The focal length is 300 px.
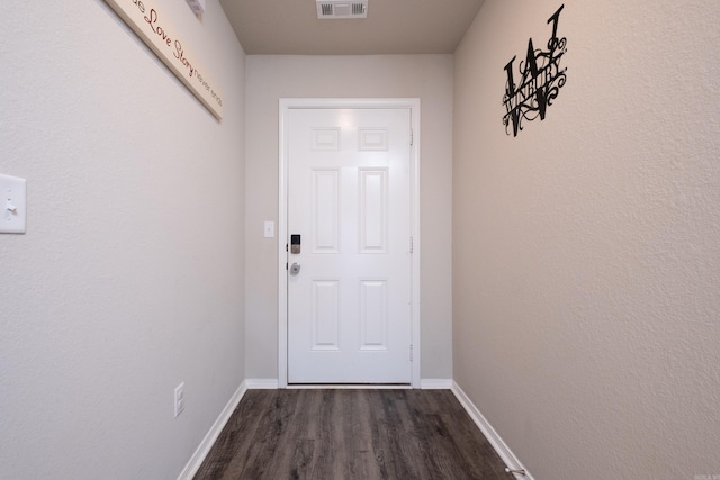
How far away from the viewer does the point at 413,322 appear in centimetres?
219

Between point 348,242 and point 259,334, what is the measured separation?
931mm

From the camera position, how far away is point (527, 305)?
131cm

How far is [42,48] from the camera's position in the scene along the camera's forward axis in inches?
27.8

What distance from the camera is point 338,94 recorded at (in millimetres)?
2191

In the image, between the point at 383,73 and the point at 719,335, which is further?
the point at 383,73

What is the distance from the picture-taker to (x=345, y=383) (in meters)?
2.18

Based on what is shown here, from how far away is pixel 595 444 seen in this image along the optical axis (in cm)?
94

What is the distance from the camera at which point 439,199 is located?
221cm

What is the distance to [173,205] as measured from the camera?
4.07 ft

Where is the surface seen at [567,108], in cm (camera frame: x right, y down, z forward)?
(74, -47, 107)

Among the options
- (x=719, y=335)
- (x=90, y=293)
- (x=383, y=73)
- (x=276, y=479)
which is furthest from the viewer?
(x=383, y=73)

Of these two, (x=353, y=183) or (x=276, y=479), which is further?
(x=353, y=183)

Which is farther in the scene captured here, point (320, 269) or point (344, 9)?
point (320, 269)

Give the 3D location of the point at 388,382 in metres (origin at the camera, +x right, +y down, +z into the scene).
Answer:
(0.21, 1.04, 2.19)

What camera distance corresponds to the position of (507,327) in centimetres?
146

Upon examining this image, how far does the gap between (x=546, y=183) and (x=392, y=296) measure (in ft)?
4.29

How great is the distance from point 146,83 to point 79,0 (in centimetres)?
28

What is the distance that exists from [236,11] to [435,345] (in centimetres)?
252

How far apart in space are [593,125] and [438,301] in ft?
4.94

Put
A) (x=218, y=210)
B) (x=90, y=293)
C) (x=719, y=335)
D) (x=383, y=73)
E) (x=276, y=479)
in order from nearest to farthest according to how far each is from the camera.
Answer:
(x=719, y=335) < (x=90, y=293) < (x=276, y=479) < (x=218, y=210) < (x=383, y=73)

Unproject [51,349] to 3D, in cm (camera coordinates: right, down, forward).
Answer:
(-75, 27, 73)

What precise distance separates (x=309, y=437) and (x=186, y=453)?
0.59 m
